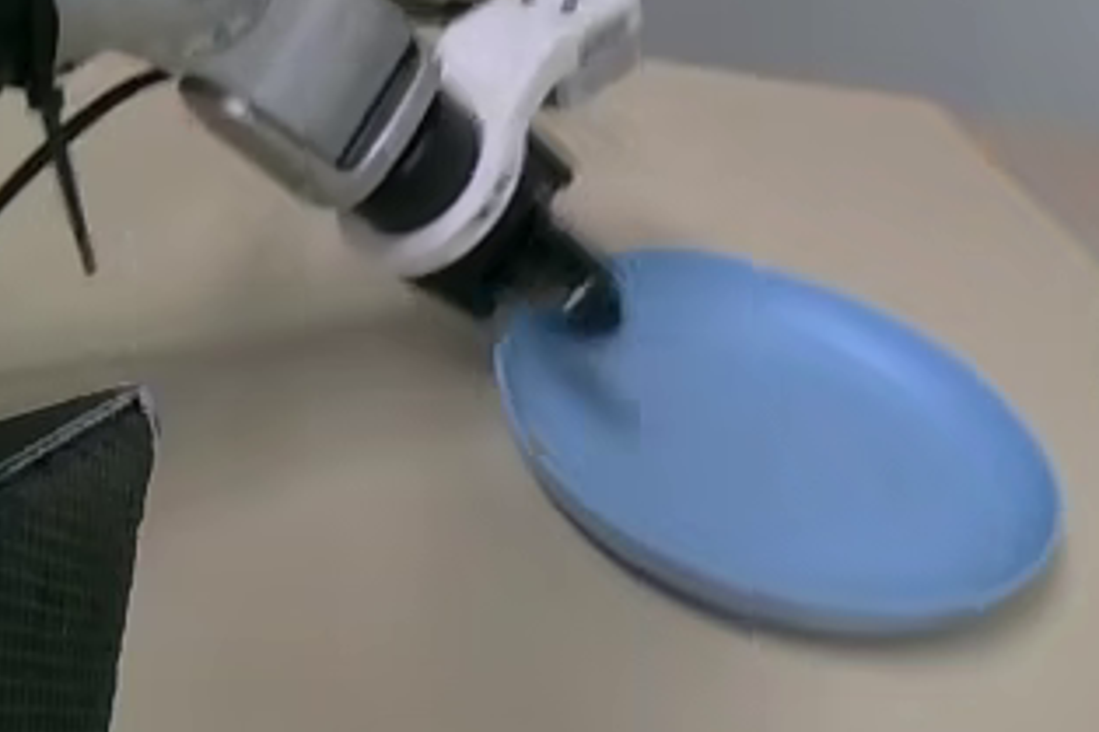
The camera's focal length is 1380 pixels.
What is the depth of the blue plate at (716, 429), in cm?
43.2
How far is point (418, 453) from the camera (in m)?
0.420
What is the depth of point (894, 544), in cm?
42.8
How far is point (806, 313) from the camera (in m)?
0.517
